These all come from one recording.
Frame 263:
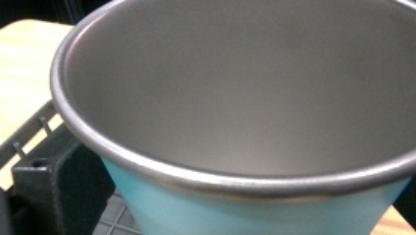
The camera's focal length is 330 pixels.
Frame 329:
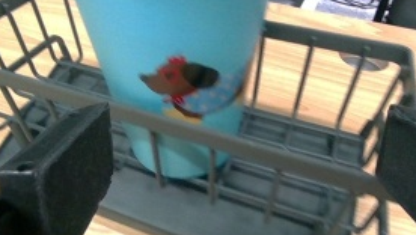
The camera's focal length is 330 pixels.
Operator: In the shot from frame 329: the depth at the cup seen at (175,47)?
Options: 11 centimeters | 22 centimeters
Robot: 11 centimeters
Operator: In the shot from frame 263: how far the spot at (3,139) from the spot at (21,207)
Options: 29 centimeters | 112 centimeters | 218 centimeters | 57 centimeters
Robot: 29 centimeters
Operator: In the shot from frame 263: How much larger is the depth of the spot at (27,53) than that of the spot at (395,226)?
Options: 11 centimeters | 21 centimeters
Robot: 21 centimeters
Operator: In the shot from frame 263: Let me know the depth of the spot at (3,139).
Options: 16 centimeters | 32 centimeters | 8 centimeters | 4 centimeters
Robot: 32 centimeters
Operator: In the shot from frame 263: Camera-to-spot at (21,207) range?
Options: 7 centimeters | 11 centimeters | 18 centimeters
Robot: 7 centimeters
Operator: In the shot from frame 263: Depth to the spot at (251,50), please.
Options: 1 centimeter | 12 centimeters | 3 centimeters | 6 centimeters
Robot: 12 centimeters
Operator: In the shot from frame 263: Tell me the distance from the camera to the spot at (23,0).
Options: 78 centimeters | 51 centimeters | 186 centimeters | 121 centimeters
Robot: 121 centimeters
